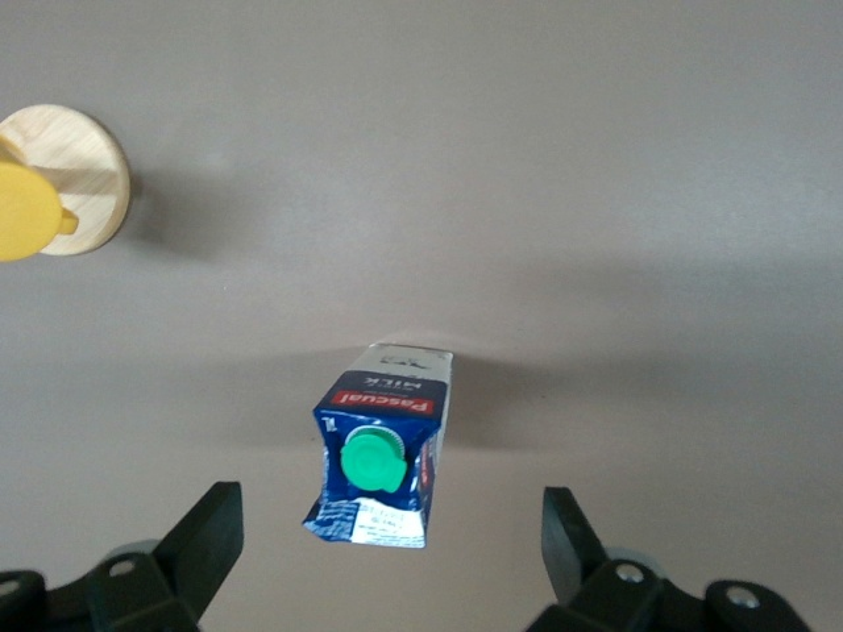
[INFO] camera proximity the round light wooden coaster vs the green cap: The green cap
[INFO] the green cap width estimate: 35 millimeters
